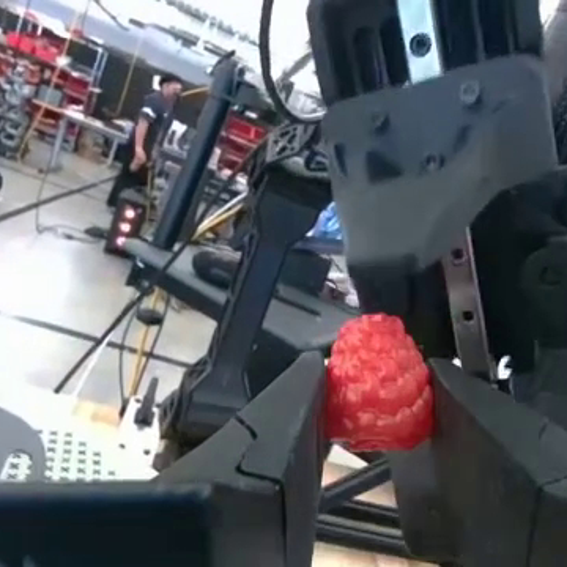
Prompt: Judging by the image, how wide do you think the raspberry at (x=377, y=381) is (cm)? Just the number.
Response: 1.9

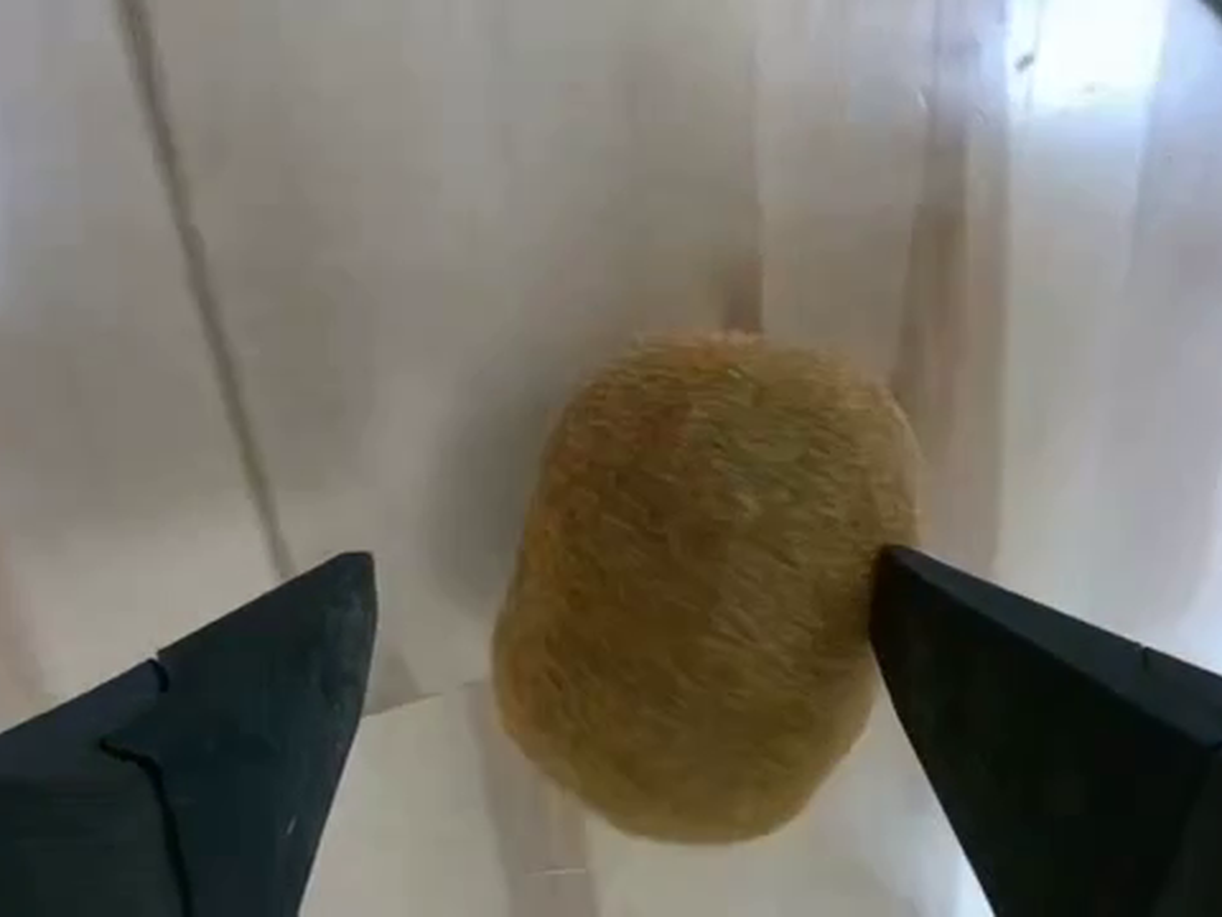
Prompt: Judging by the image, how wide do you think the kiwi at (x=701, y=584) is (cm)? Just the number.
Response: 4.5

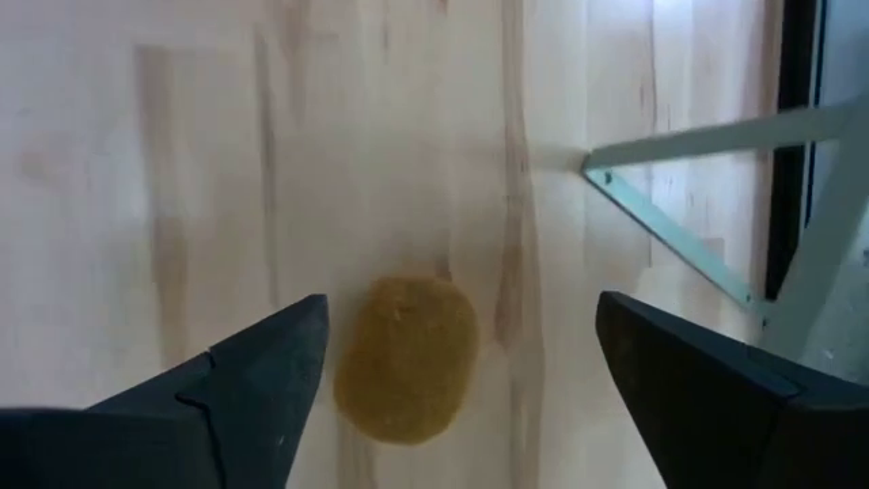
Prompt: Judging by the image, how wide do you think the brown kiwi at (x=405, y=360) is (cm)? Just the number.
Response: 5.5

